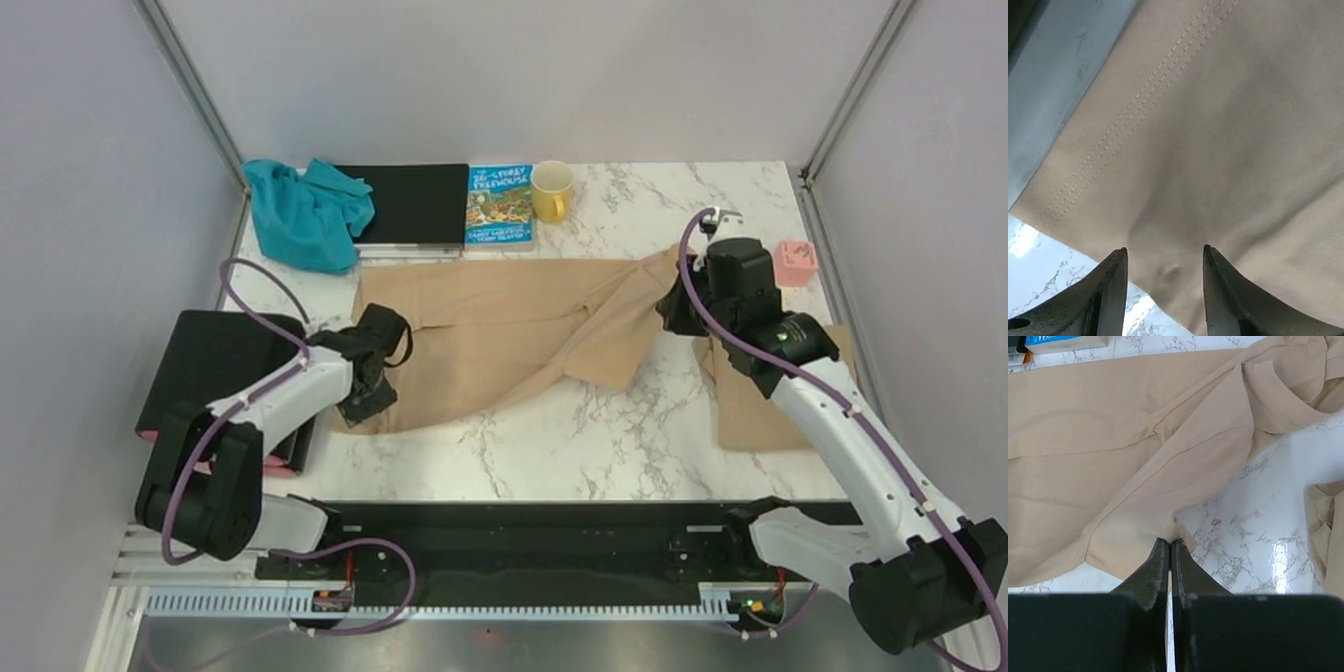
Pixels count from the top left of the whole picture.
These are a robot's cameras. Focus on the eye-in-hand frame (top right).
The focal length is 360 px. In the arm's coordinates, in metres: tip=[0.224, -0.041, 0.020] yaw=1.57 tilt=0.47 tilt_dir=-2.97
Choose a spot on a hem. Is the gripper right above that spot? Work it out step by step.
Hem: pixel (1127, 116)
Going straight down, the gripper lands at: (1165, 242)
Error right in the image ≈ -0.014 m
Error up in the image ≈ 0.057 m
Image right, in the arm's axes = (cos(yaw), sin(yaw)) = (cos(1.57), sin(1.57)) = (0.001, 1.000)
Image up, in the arm's axes = (-sin(yaw), cos(yaw)) = (-1.000, 0.001)
Move = error right × image right + error up × image up = -0.014 × (0.001, 1.000) + 0.057 × (-1.000, 0.001) = (-0.057, -0.014) m
Goal = tip + move = (0.224, -0.041) + (-0.057, -0.014) = (0.167, -0.055) m
Length of the move = √((-0.057)² + (-0.014)²) = 0.059 m
Lined up (within 0.02 m)? 0.059 ≥ 0.02, so no
